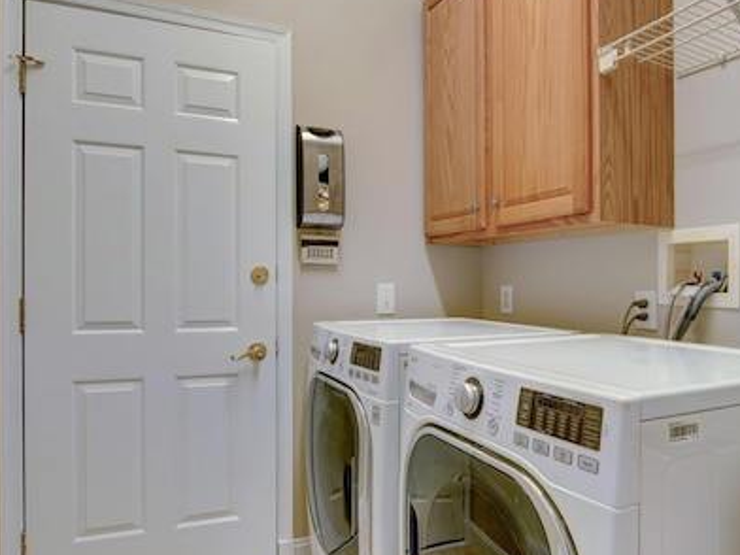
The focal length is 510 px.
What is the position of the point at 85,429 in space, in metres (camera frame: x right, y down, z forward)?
(-0.99, 0.54, 1.87)

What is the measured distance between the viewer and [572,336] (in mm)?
1556

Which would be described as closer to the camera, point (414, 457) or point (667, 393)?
point (667, 393)

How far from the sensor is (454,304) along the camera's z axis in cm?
243

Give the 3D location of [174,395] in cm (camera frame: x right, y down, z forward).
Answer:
(-72, 44, 195)

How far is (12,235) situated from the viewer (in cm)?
180

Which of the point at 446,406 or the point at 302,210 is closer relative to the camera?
the point at 446,406

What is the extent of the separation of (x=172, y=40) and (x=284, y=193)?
68cm

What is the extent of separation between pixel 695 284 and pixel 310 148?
1472mm

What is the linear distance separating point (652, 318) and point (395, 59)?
1.55 meters

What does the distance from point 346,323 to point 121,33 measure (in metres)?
1.34

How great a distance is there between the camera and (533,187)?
66.1 inches

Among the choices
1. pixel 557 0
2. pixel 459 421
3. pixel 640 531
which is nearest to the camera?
pixel 640 531

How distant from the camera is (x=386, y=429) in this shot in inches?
53.0

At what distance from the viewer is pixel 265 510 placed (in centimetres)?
204

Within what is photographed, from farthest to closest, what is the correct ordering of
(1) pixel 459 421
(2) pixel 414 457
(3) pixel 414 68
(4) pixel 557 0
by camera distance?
(3) pixel 414 68 > (4) pixel 557 0 > (2) pixel 414 457 > (1) pixel 459 421

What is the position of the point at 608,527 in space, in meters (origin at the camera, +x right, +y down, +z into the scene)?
(0.34, 0.35, 0.70)

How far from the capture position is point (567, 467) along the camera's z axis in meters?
0.76

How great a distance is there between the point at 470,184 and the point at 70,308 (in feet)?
5.05

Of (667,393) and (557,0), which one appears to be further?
(557,0)

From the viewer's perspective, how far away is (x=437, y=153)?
224cm

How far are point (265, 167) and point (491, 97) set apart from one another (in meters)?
0.93

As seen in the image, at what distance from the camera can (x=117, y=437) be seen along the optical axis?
6.22 ft
